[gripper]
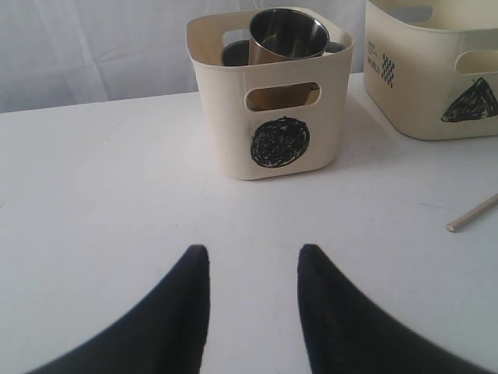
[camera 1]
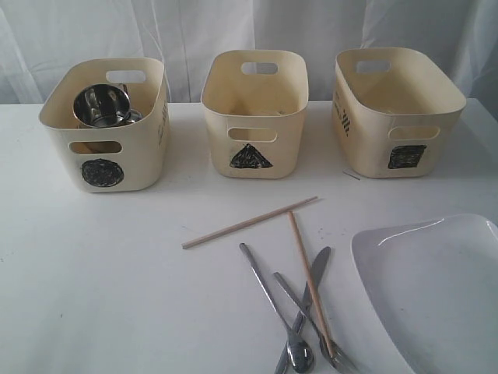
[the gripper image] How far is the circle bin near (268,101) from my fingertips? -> About 302 mm
